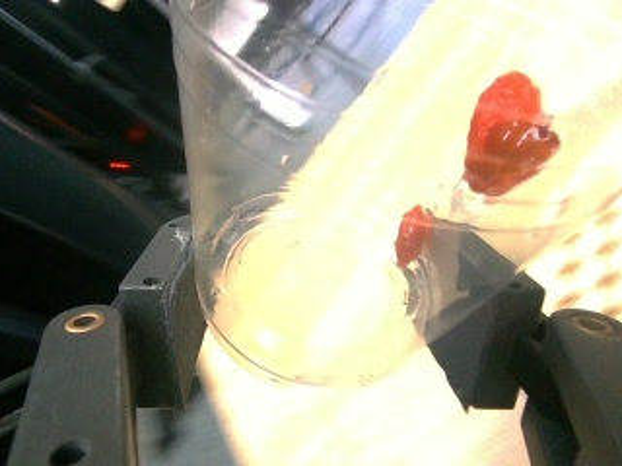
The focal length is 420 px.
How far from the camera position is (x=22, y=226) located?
1.060 metres

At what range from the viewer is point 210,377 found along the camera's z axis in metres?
0.401

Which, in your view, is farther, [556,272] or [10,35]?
[10,35]

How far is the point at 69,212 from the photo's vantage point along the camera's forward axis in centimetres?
113.1

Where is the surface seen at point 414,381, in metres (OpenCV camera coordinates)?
(0.066, 0.095, 0.276)

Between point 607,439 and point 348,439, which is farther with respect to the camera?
point 348,439

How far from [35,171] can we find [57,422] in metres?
1.243

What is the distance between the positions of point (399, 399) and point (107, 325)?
0.246 metres

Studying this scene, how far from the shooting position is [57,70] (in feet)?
4.610

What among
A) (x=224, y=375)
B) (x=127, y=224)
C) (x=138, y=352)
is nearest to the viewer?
(x=138, y=352)

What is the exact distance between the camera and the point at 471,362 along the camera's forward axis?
0.087 meters

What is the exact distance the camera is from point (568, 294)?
0.803 feet

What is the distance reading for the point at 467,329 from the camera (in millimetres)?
88

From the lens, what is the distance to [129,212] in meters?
1.241

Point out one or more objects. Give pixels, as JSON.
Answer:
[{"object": "clamped cup", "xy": [317, 195]}]

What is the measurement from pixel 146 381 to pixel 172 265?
0.077ft

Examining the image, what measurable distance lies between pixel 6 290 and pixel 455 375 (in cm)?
129.4

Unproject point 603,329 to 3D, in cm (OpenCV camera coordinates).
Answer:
(4.8, 1.6, 7.4)
